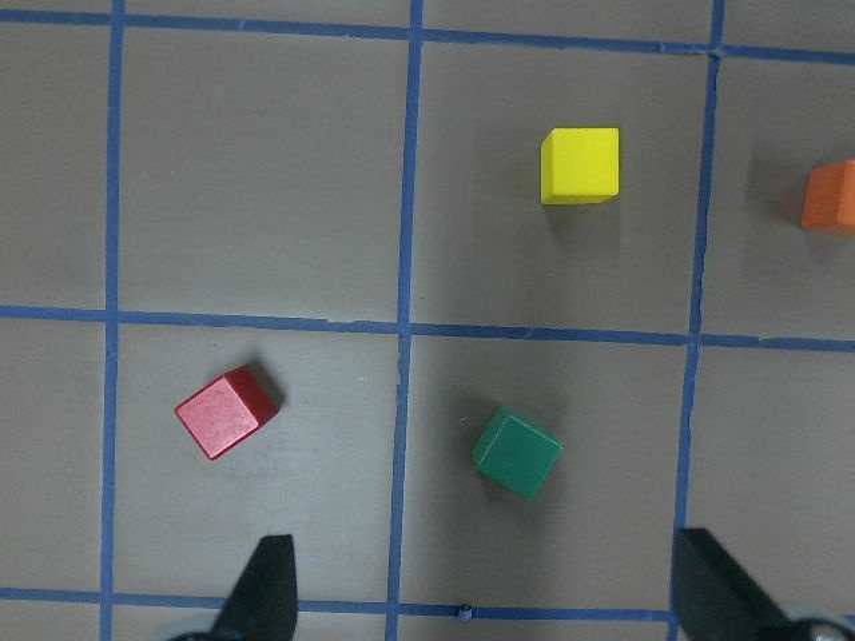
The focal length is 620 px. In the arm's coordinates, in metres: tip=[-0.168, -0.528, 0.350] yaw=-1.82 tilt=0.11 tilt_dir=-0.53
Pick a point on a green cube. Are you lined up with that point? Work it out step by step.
Green cube: at (515, 453)
Spot straight below the gripper: (437, 388)
Offset right in the picture: about 0.056 m
Offset up in the picture: about -0.045 m
Picture right, in the arm's axes = (cos(yaw), sin(yaw)) = (cos(-1.82), sin(-1.82)) = (-0.247, -0.969)
Picture up, in the arm's axes = (-sin(yaw), cos(yaw)) = (0.969, -0.247)
Move = offset right * picture right + offset up * picture up = 0.056 * (-0.247, -0.969) + (-0.045) * (0.969, -0.247) = (-0.057, -0.043) m
Target = tip + move = (-0.168, -0.528) + (-0.057, -0.043) = (-0.225, -0.571) m
Distance to move = sqrt((-0.057)^2 + (-0.043)^2) = 0.071 m
Lined up (within 0.02 m)? 0.071 >= 0.02, so no
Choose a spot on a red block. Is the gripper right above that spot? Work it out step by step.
Red block: at (230, 407)
Spot straight below the gripper: (437, 388)
Offset right in the picture: about -0.156 m
Offset up in the picture: about -0.005 m
Picture right, in the arm's axes = (cos(yaw), sin(yaw)) = (cos(-1.82), sin(-1.82)) = (-0.247, -0.969)
Picture up, in the arm's axes = (-sin(yaw), cos(yaw)) = (0.969, -0.247)
Move = offset right * picture right + offset up * picture up = -0.156 * (-0.247, -0.969) + (-0.005) * (0.969, -0.247) = (0.034, 0.152) m
Target = tip + move = (-0.168, -0.528) + (0.034, 0.152) = (-0.134, -0.376) m
Distance to move = sqrt(0.034^2 + 0.152^2) = 0.156 m
Lined up (within 0.02 m)? 0.156 >= 0.02, so no
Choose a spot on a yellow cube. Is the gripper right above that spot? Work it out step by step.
Yellow cube: at (577, 156)
Spot straight below the gripper: (437, 388)
Offset right in the picture: about 0.106 m
Offset up in the picture: about 0.176 m
Picture right, in the arm's axes = (cos(yaw), sin(yaw)) = (cos(-1.82), sin(-1.82)) = (-0.247, -0.969)
Picture up, in the arm's axes = (-sin(yaw), cos(yaw)) = (0.969, -0.247)
Move = offset right * picture right + offset up * picture up = 0.106 * (-0.247, -0.969) + 0.176 * (0.969, -0.247) = (0.144, -0.146) m
Target = tip + move = (-0.168, -0.528) + (0.144, -0.146) = (-0.024, -0.674) m
Distance to move = sqrt(0.144^2 + (-0.146)^2) = 0.205 m
Lined up (within 0.02 m)? 0.205 >= 0.02, so no
